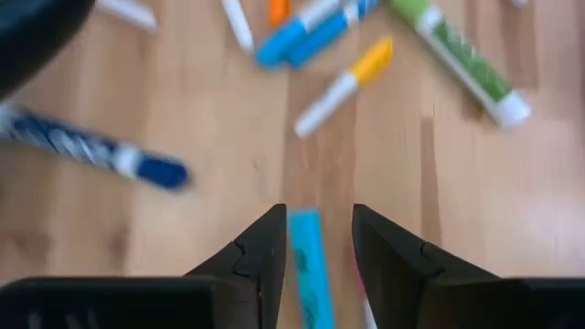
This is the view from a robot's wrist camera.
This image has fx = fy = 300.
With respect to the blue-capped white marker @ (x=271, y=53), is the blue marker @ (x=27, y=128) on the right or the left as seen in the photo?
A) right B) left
B)
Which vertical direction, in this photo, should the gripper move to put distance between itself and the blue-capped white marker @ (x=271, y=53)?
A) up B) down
B)
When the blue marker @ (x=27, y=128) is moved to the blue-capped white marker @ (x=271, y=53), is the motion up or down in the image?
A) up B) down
A)
